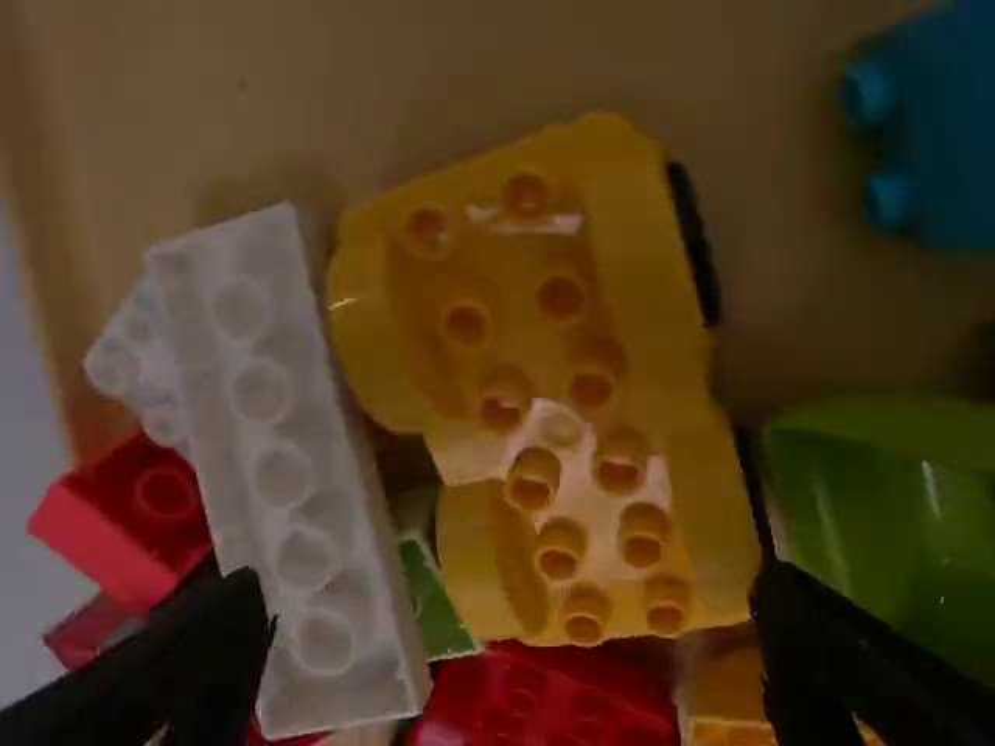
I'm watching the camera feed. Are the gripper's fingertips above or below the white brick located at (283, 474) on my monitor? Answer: Below
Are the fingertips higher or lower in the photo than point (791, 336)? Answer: Lower
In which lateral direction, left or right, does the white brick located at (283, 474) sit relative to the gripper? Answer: Left
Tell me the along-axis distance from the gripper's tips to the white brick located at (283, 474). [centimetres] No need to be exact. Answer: 3 cm
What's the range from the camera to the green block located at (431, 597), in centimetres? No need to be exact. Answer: 12 cm
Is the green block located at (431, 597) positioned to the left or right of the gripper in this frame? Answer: Left
